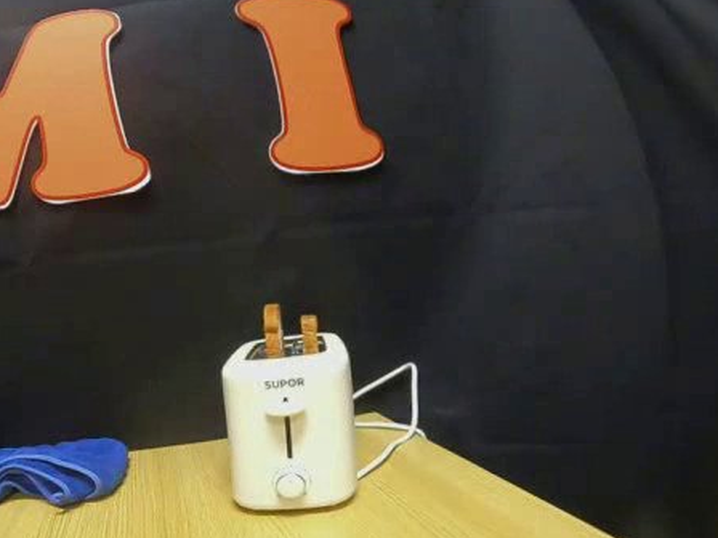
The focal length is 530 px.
Q1. Which is closest to the camera between the folded blue cloth at x=4, y=476 and pixel x=112, y=26?
A1. the folded blue cloth at x=4, y=476

Q2. Which is closest to the camera between pixel x=460, y=181 and pixel x=489, y=505?
A2. pixel x=489, y=505

Q3. Which is closest to the camera between pixel x=492, y=509 and pixel x=4, y=413?
A3. pixel x=492, y=509

Q4. Which is closest to the camera between pixel x=404, y=101 and the cream toaster at x=290, y=441?
A4. the cream toaster at x=290, y=441

Q5. From the camera's point of view, is pixel x=178, y=156 more than 40 centimeters away?
A5. yes

